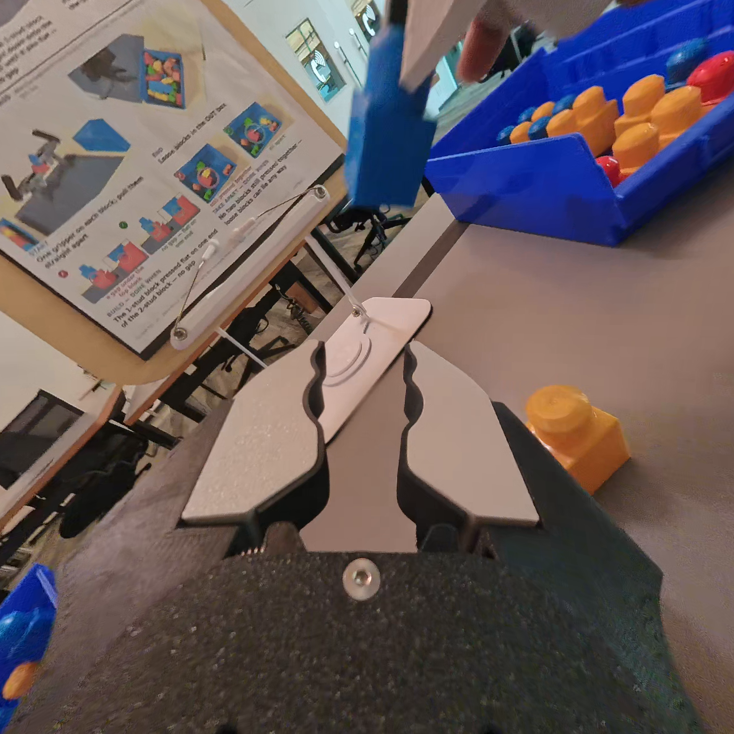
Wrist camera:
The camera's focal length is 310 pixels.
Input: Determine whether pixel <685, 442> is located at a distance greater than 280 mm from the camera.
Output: no
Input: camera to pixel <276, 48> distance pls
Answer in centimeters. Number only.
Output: 385.3
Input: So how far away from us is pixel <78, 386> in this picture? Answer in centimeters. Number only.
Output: 352.9
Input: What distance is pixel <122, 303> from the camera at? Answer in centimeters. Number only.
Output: 27.3
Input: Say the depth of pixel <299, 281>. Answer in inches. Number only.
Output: 75.3
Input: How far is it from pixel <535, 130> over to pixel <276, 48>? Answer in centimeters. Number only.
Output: 526.7
